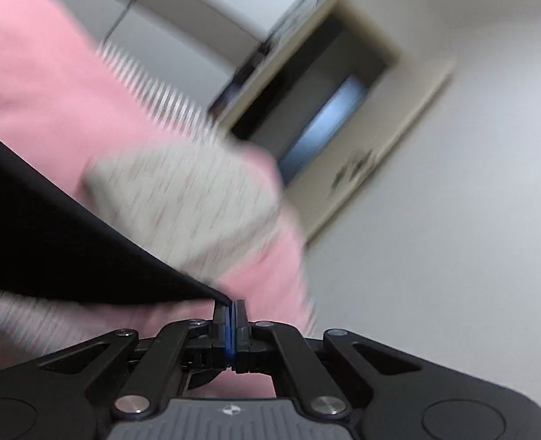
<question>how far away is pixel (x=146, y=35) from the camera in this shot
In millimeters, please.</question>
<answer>1724 millimeters.</answer>
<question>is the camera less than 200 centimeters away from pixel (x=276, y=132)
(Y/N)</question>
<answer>N.</answer>
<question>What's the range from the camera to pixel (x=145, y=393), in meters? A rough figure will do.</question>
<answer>0.06 meters.</answer>
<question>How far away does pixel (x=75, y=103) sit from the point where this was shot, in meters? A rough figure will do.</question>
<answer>0.44 meters.</answer>
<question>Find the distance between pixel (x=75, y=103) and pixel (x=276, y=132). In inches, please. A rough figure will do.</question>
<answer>94 inches.</answer>
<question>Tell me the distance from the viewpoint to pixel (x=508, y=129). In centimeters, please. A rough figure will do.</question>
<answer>113 centimeters.</answer>
